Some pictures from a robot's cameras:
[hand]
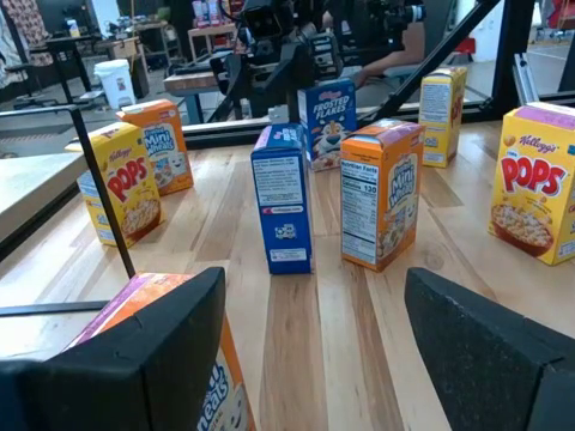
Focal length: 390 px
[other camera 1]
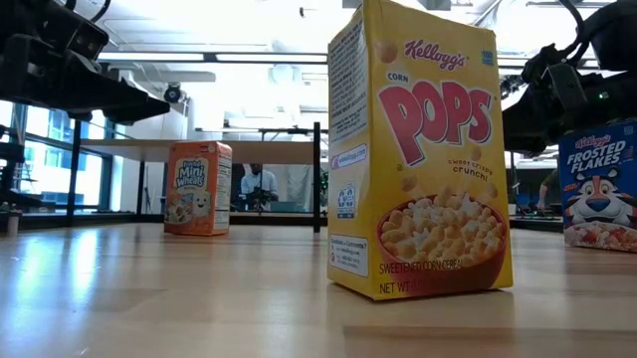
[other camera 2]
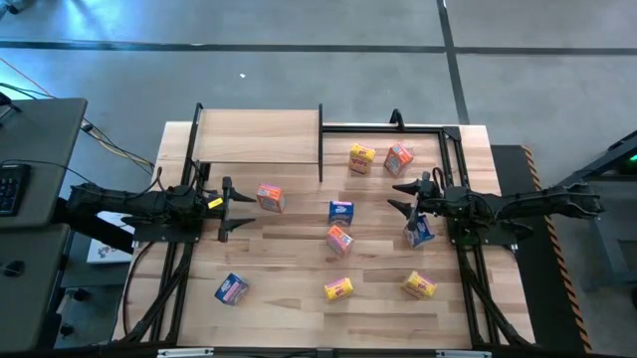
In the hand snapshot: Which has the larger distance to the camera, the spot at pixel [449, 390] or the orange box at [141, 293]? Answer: orange box at [141, 293]
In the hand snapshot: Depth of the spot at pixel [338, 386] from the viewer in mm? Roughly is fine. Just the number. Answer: 258
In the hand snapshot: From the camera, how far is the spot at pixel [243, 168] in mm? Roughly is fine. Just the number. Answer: 634
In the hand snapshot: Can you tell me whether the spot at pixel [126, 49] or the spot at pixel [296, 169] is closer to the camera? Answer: spot at pixel [296, 169]
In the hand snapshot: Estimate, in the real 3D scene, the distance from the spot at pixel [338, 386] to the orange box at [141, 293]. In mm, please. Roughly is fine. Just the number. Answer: 156
